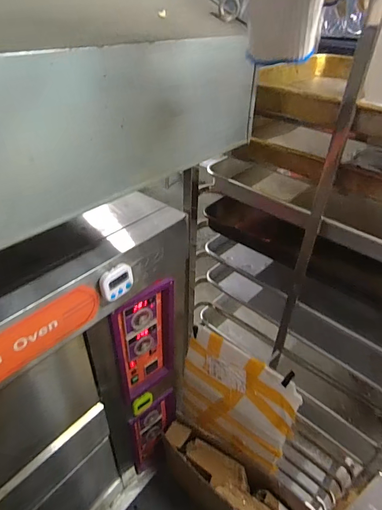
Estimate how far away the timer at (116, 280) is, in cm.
62.9
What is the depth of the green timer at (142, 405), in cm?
102.3
